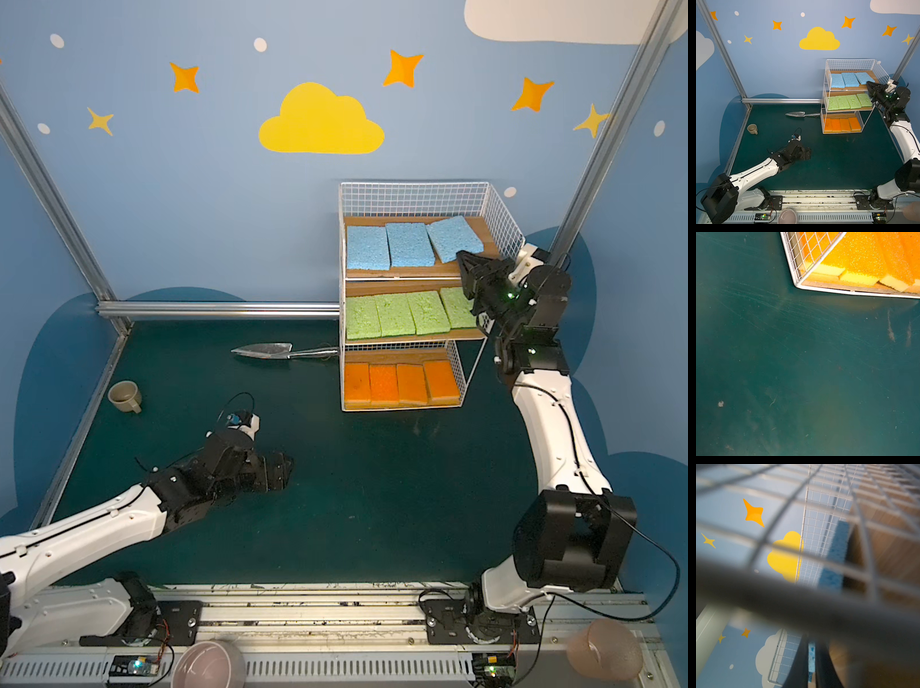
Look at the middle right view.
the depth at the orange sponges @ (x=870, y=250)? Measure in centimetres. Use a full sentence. The estimated depth of the orange sponges @ (x=870, y=250) from the camera is 35.1 cm.
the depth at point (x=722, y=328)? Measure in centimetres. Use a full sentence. The estimated depth of point (x=722, y=328) from the camera is 20.7 cm.
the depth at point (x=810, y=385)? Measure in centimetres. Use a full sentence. The estimated depth of point (x=810, y=385) from the camera is 25.2 cm.
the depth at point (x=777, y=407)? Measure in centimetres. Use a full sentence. The estimated depth of point (x=777, y=407) from the camera is 21.6 cm.
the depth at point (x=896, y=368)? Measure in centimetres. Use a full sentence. The estimated depth of point (x=896, y=368) from the camera is 36.5 cm.
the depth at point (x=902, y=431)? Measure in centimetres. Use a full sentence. The estimated depth of point (x=902, y=431) from the camera is 32.6 cm.
